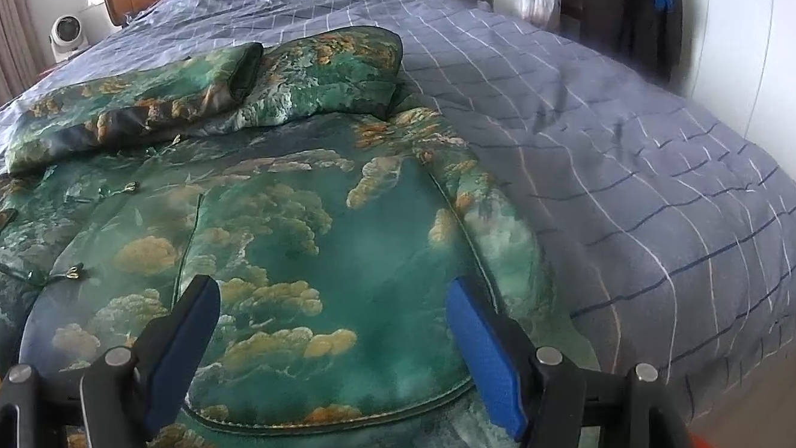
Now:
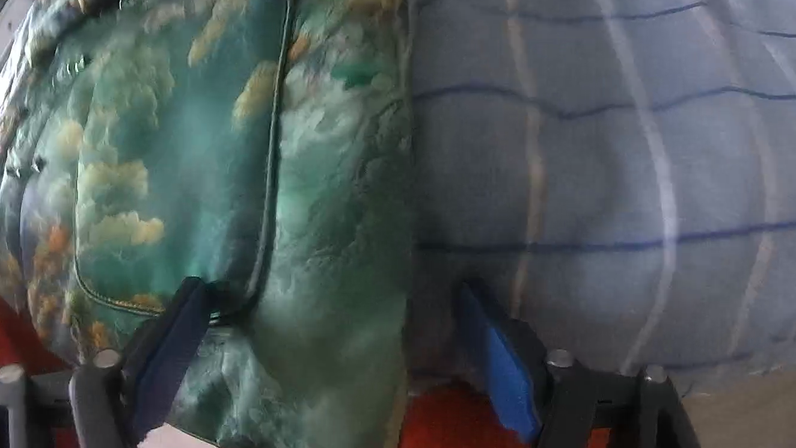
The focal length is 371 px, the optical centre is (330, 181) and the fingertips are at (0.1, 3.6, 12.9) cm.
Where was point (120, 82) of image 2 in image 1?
[251, 210]
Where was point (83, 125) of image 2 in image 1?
[178, 243]
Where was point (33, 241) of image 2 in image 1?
[64, 360]
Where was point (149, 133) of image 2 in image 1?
[306, 257]
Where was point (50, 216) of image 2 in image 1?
[111, 333]
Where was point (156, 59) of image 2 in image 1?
[300, 197]
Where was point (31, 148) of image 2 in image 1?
[49, 253]
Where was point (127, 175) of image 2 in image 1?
[285, 294]
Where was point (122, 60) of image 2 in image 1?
[249, 192]
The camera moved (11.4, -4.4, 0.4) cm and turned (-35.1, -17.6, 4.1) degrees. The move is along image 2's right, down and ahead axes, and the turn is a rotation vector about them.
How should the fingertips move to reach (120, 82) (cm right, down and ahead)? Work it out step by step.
In image 1: (251, 210)
Lens distortion: too large to triangulate
Depth ≈ 15.7 cm
Right of the camera ≈ -10.4 cm
Down from the camera ≈ -4.9 cm
From the fingertips = (right, down, depth) - fingertips = (-10.4, -4.9, 15.7) - (0.1, 3.6, 12.9) = (-10.5, -8.5, 2.8) cm
Would closing now pinch that exact spot? no
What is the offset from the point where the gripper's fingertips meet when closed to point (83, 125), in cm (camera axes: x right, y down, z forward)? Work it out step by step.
In image 1: (178, 243)
Lens distortion: too large to triangulate
Depth ≈ 17.0 cm
Right of the camera ≈ -13.7 cm
Down from the camera ≈ -3.1 cm
From the fingertips = (right, down, depth) - fingertips = (-13.7, -3.1, 17.0) - (0.1, 3.6, 12.9) = (-13.8, -6.7, 4.1) cm
Would closing now pinch that exact spot? no
